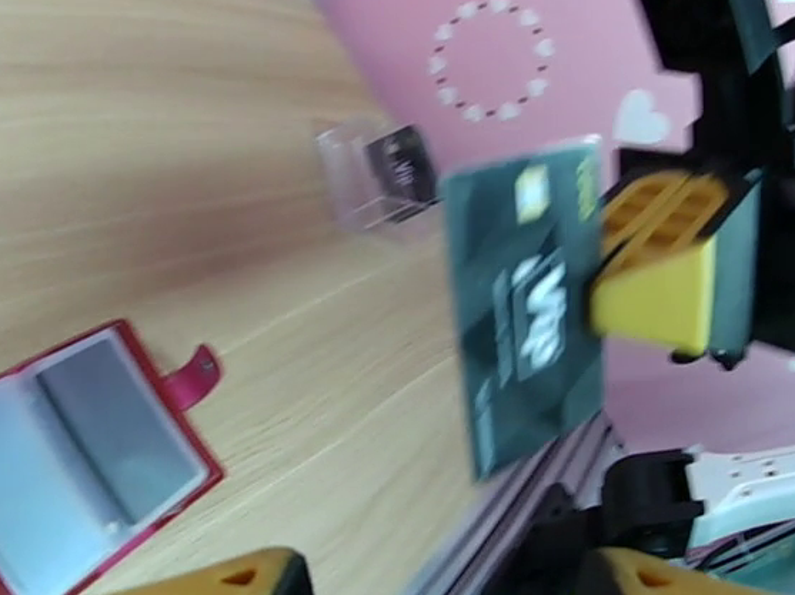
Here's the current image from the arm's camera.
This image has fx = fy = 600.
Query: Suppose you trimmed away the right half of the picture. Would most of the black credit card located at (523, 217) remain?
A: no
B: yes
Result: A
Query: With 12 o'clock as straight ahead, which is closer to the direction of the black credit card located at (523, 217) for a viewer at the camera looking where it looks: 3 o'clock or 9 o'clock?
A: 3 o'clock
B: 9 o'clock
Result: A
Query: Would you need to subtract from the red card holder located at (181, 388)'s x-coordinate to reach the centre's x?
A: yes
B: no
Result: B
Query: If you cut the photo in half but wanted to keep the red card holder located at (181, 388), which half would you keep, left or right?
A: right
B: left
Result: B
